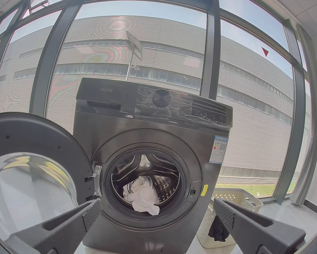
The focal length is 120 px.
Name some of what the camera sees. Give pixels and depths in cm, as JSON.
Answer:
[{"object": "white garment", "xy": [141, 194], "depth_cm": 48.0}]

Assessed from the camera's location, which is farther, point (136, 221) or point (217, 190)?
point (217, 190)

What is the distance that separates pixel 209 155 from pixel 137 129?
28.7cm

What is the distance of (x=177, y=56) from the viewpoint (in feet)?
3.125

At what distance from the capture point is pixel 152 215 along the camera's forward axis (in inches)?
16.66

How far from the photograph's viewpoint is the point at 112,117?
38.2 centimetres

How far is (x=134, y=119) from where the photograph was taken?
39.1 centimetres

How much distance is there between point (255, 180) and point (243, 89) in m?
0.990

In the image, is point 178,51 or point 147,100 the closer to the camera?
point 147,100

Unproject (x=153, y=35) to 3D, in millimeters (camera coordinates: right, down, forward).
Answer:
(-40, -814, 931)

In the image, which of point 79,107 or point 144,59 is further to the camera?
point 144,59

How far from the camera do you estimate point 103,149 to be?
1.269 ft

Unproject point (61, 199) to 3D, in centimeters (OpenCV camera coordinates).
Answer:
(-26.4, 18.7, 22.7)

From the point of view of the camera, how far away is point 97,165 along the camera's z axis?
38.6 cm

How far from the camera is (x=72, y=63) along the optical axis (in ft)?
2.940

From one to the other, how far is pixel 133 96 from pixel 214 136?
1.051ft

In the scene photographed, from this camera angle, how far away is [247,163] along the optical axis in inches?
39.08

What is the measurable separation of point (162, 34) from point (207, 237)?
157.7cm
